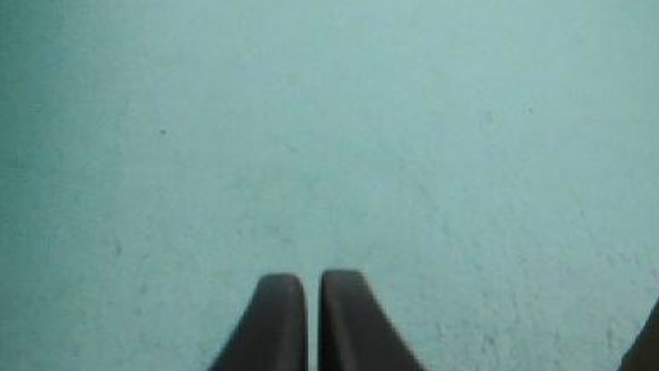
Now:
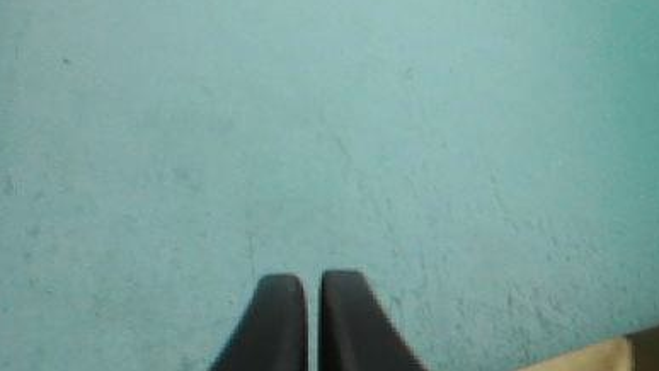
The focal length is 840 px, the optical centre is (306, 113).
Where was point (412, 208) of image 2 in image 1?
[501, 248]
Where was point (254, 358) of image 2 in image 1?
on the gripper
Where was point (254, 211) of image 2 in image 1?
[344, 260]
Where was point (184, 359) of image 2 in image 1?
out of view
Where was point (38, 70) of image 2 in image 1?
[139, 143]
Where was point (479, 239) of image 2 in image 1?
[572, 275]
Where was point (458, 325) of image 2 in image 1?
[556, 362]
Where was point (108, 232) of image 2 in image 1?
[208, 286]
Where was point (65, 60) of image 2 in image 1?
[162, 131]
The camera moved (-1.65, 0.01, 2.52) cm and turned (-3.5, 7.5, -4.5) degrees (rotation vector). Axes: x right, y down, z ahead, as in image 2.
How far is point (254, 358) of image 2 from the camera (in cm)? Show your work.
Match in image 1: it moves with the camera, so can't triangulate
Depth ≈ 9.1 cm
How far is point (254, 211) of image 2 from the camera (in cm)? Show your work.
Match in image 1: (344, 260)
Lens distortion: small
With the camera's turn undone = (344, 260) rotated by (3.5, -7.5, 4.5) degrees = (224, 206)
Shift in x = 224 − 254 = -30 px
Pixels from centre = 224 − 306 = -82 px
Depth = (focal length × move right − pixels from centre × move ahead) / shift = (840 × (-1.65) − (-82) × 2.52) / (-30) = (-1386 − (-206.64)) / (-30) = -1179.36 / (-30) = 39.3 cm
